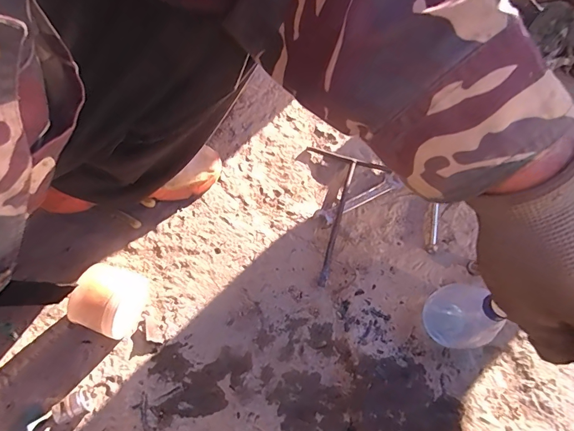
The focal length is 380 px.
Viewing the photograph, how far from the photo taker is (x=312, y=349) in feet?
1.779

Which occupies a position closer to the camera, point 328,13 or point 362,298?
point 328,13

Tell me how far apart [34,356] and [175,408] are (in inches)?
8.04

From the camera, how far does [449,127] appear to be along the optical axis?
185mm

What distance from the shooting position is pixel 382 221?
640 millimetres

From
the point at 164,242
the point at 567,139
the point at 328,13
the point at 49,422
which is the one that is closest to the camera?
the point at 567,139

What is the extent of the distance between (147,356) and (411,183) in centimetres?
45.3

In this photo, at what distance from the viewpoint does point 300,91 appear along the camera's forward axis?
26.2 centimetres

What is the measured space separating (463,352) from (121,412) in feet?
1.561

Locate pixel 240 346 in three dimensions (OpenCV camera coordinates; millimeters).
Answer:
(-65, 184, 537)

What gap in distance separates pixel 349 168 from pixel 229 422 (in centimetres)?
43.4

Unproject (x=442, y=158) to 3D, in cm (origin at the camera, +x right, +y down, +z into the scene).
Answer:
(7.7, -2.8, 19.1)

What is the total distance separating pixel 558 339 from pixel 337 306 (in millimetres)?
375

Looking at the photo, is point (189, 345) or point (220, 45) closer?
point (220, 45)

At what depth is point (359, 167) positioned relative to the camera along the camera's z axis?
2.224 ft

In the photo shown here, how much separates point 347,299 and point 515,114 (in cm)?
43.8

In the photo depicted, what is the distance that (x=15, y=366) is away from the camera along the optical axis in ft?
1.666

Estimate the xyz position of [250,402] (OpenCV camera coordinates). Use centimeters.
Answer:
(-4.9, 24.9, 50.7)

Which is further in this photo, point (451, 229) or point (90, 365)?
point (451, 229)

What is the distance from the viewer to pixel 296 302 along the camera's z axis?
0.569 metres

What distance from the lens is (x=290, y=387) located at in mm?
518

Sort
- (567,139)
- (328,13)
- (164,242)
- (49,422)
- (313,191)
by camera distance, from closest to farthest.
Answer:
(567,139), (328,13), (49,422), (164,242), (313,191)

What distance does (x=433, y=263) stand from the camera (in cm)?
61.2
